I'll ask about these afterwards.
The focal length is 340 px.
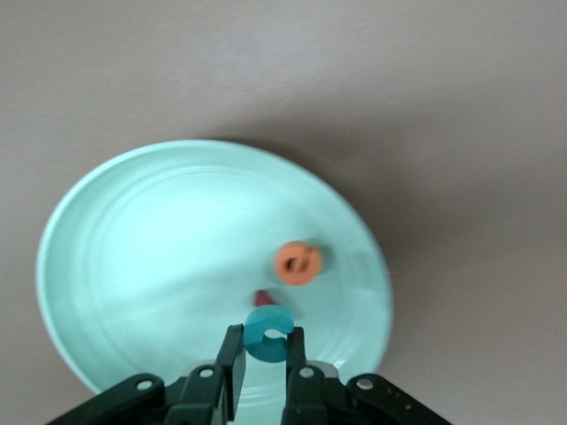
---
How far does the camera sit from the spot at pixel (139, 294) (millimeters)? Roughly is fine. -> It's about 212 mm away.
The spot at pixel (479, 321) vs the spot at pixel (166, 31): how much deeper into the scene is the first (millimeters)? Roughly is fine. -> Roughly 47 mm farther from the camera.
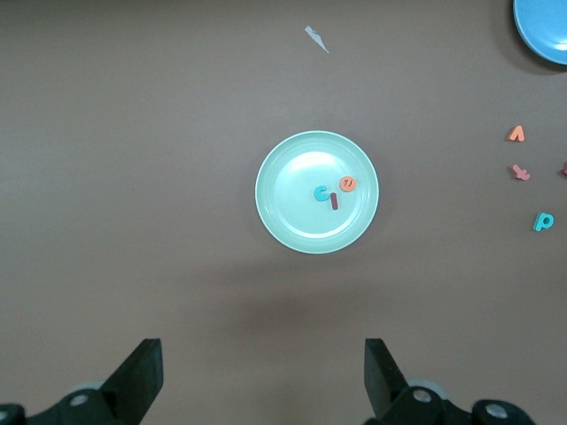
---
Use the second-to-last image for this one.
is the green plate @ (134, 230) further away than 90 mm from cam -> yes
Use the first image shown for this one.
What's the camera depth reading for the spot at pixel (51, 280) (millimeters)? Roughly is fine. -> Approximately 192 mm.
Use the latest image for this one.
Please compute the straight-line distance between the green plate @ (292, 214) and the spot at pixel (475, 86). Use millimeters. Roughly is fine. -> 365 mm
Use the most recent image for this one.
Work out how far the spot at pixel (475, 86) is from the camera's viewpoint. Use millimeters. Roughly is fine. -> 555 mm, roughly.
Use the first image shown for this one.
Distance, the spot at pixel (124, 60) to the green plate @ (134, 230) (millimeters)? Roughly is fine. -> Approximately 91 mm.
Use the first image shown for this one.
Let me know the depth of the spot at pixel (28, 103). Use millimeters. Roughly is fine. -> It's about 183 mm away.
